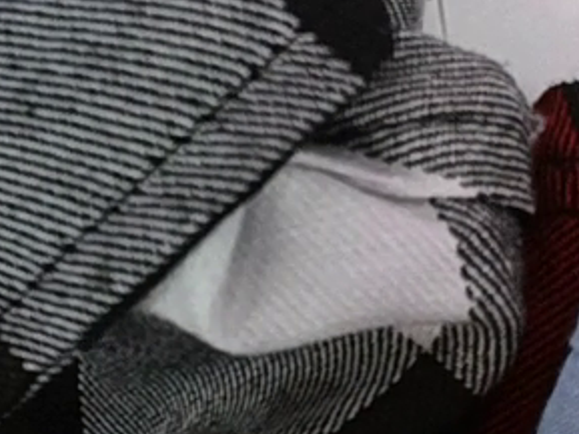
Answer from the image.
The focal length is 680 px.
**Along the viewing direction, how far away is point (553, 201) in meters? A rough figure will do.**
0.07

**Give me the range from the camera to point (525, 361). In meters, please. A rough figure will do.**
0.07

**How far into the scene is point (573, 251), counting from the camera in meters? A rough figure will do.**
0.07

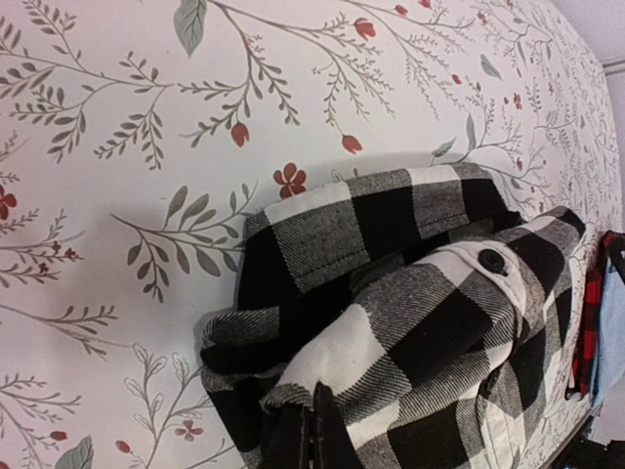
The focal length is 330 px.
**Along the viewing direction, how far away is point (371, 361) in meters? A rough figure will do.**
0.10

**Give me the range from the camera to point (289, 312). In meters, please. A rough figure will do.**
0.13

**How far into the scene is point (211, 162), counting from the camera in meters? A rough figure will do.**
0.13

